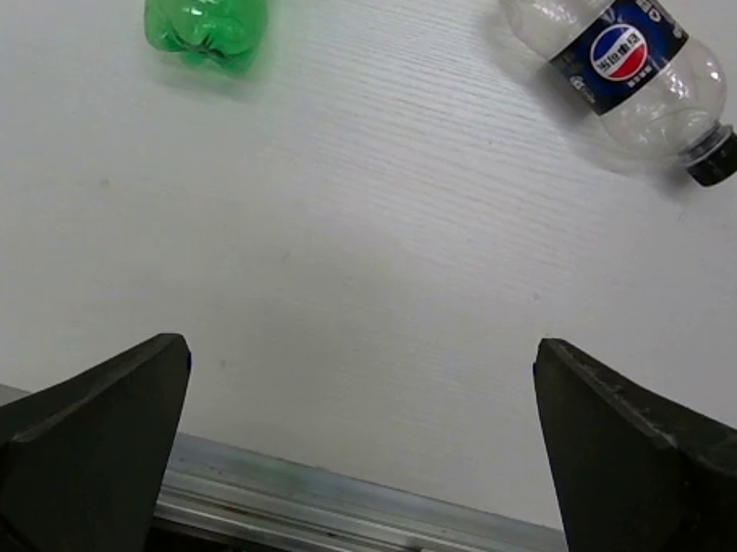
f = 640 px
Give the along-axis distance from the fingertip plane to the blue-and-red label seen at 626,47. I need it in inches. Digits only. 8.0
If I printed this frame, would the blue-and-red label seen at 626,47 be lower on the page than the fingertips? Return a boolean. false
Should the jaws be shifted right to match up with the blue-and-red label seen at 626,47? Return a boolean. true
